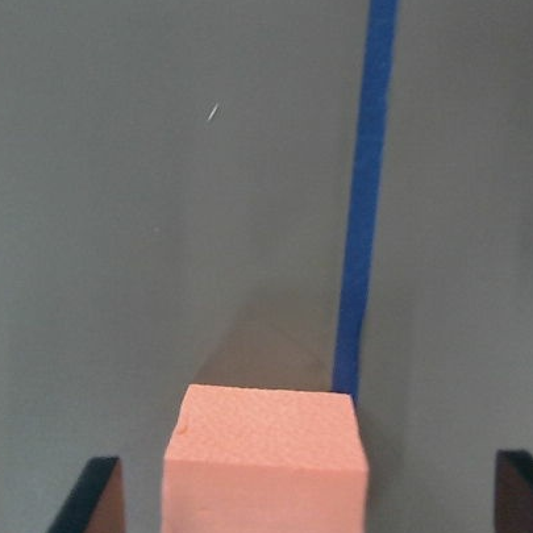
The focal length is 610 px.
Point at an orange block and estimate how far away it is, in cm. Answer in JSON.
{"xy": [266, 466], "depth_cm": 16.7}
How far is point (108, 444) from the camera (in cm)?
22.5
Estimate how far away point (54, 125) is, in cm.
21.2
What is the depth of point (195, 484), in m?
0.17
